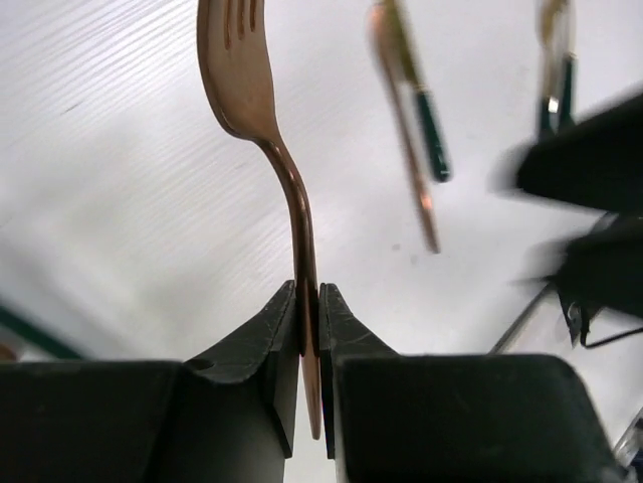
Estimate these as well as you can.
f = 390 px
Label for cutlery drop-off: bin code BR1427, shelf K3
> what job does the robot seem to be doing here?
picking up or sorting cutlery
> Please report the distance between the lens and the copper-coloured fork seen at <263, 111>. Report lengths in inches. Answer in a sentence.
The distance from the camera to the copper-coloured fork seen at <263, 111> is 4.8in.
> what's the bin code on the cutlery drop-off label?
The bin code is BR1427.
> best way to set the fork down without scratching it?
lower it slowly, then release gently
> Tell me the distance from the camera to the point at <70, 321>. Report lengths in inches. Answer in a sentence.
Relative to the camera, the point at <70, 321> sits at a depth of 8.8in.
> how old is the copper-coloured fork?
can't tell from the photo
